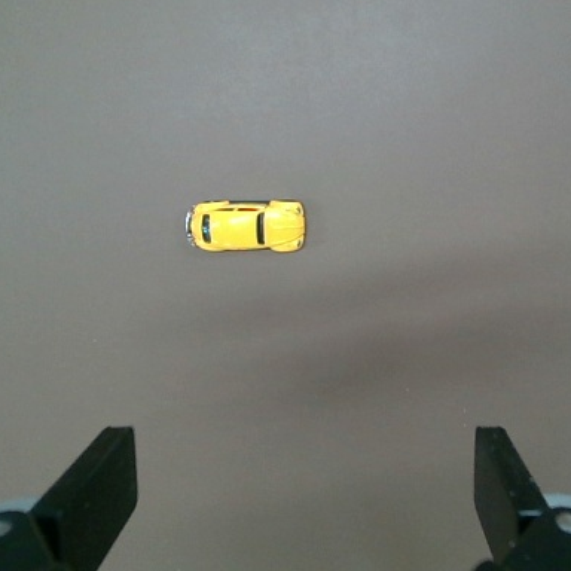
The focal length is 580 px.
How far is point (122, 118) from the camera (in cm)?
53.6
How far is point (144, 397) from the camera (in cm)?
57.4
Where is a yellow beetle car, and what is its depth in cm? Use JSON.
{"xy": [225, 225], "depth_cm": 51.8}
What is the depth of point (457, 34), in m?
0.527
